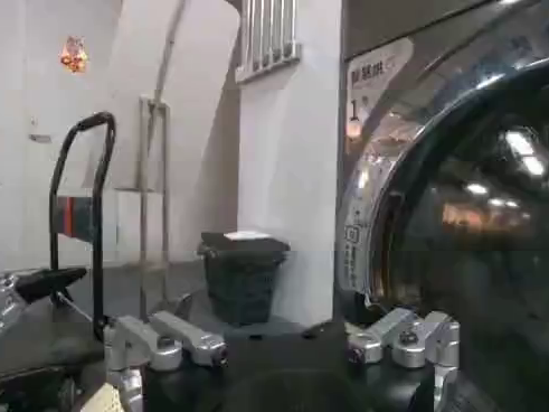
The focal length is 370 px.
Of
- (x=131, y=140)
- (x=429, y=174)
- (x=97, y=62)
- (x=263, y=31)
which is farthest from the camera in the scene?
(x=97, y=62)

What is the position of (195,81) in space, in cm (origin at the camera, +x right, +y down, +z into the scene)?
(-35.5, -55.4, 161.3)

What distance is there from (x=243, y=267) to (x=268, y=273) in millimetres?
153

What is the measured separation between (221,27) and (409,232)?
1.468m

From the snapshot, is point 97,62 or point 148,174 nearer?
point 148,174

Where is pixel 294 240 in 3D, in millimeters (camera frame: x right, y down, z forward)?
(99, 173, 1855)

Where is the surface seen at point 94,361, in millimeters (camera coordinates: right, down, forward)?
(-503, 432, 982)

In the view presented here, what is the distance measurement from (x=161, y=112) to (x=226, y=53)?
0.454m

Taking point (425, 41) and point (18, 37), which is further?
point (18, 37)

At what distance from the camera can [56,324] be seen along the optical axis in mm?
1171

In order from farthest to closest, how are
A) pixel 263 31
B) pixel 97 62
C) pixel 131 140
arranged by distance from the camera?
pixel 97 62 > pixel 263 31 > pixel 131 140

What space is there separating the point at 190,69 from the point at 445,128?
1363 millimetres

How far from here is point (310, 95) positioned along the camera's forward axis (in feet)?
5.791

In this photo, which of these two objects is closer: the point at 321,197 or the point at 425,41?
the point at 425,41

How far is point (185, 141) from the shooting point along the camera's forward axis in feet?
5.492

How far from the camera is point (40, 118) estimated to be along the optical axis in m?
2.704

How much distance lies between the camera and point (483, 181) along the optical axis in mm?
467

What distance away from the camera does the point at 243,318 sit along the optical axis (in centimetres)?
177.8

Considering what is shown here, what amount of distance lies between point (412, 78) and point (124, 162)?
1232 mm

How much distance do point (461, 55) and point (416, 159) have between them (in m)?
0.126

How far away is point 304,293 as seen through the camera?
1.797 m

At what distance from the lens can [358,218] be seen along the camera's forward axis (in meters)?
0.506

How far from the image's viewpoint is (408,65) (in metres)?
0.503
